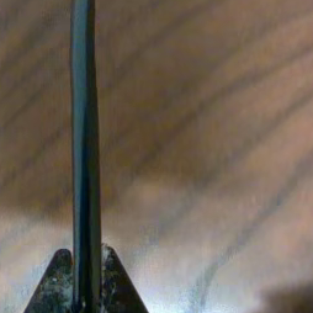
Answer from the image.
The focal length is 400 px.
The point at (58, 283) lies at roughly 8 centimetres from the camera.
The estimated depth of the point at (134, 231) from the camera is 12 centimetres.
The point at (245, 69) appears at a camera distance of 12 centimetres.
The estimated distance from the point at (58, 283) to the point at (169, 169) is 5 centimetres.
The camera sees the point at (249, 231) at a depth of 13 centimetres.
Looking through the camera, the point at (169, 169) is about 12 centimetres away.
